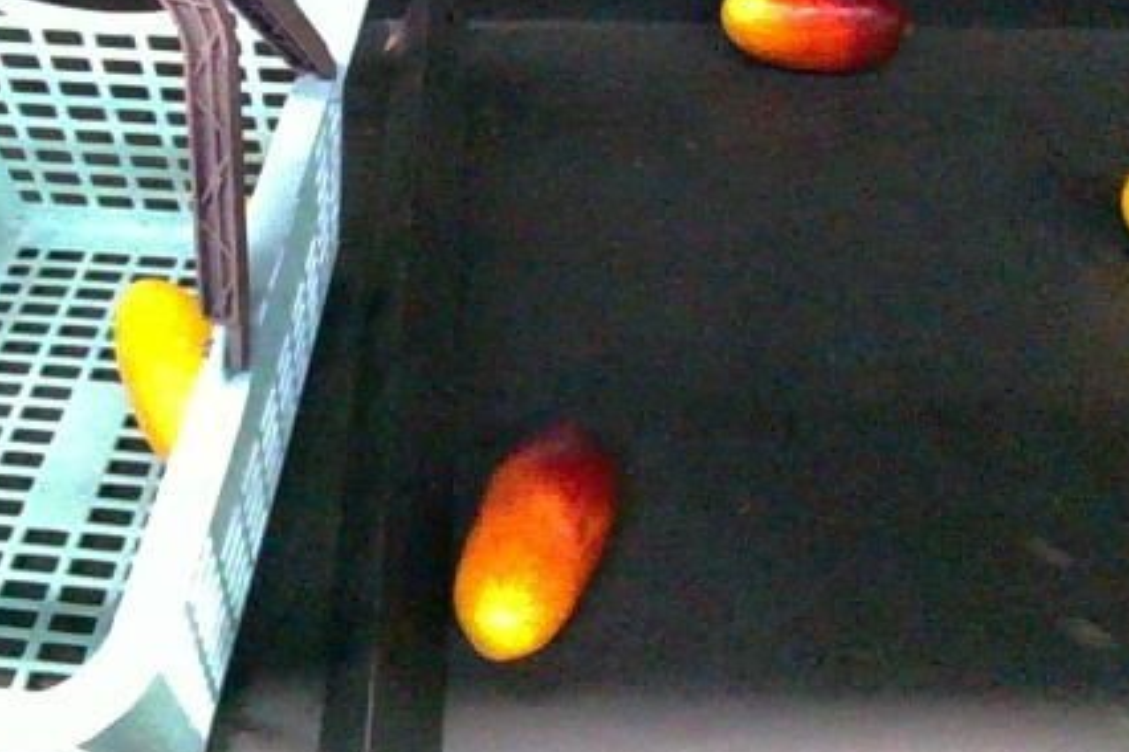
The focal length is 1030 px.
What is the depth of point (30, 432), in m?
0.551
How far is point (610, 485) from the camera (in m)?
0.490
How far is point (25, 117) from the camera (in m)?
0.596
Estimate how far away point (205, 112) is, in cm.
30.0
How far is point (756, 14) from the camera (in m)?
0.684
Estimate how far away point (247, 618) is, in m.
0.466
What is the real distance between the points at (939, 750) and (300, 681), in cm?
28.3
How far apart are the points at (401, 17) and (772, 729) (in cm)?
54.0
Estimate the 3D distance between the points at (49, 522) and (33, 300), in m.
0.150
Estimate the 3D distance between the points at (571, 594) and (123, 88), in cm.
36.4
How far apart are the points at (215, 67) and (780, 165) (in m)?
0.420
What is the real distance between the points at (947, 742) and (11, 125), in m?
0.586
